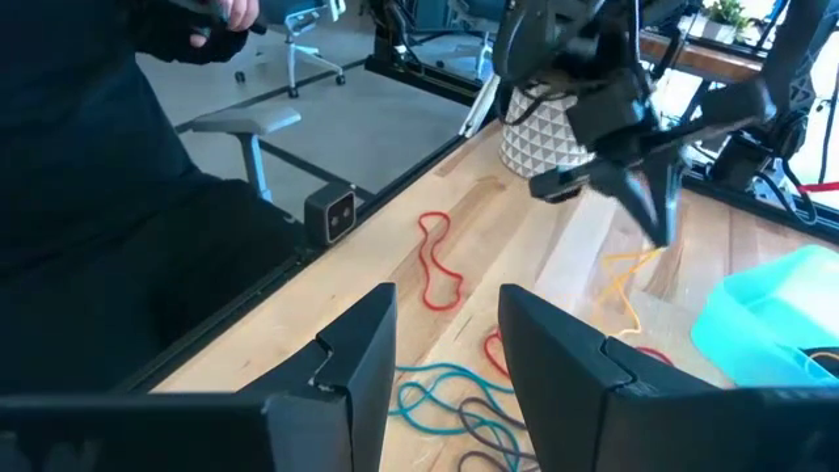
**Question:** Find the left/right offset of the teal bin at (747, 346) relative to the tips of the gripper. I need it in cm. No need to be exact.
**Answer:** Right by 26 centimeters

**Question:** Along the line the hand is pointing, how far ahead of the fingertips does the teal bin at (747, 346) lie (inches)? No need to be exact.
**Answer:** About 8 inches

